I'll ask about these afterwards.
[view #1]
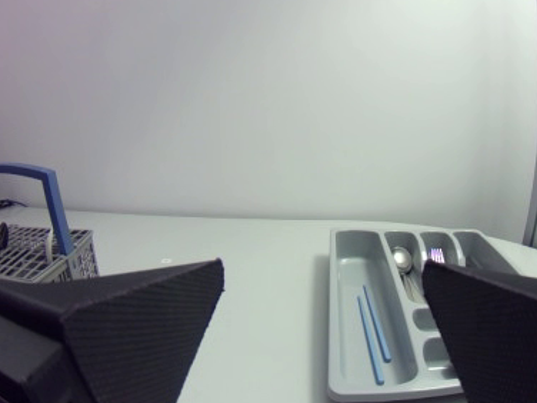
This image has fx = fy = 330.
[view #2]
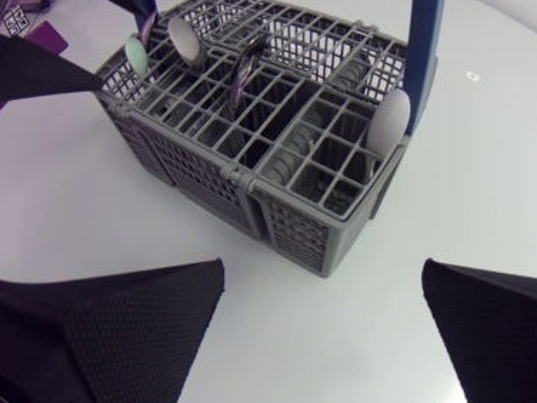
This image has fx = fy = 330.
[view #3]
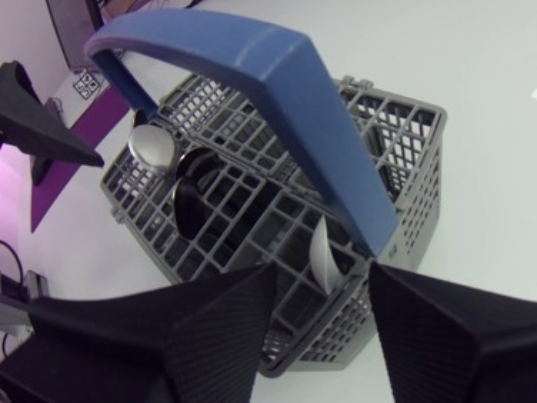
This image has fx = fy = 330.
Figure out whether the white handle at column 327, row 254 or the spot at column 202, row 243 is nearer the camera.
the white handle at column 327, row 254
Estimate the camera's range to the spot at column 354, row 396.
19.6 centimetres
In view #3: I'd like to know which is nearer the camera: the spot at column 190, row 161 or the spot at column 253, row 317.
the spot at column 253, row 317
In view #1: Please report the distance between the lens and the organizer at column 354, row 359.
31.5 centimetres
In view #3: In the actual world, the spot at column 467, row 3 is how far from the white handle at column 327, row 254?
46.0 centimetres
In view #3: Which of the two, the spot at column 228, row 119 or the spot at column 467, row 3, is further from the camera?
the spot at column 467, row 3
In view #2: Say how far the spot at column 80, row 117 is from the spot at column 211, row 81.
28.1 centimetres
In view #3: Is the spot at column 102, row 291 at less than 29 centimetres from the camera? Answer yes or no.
no
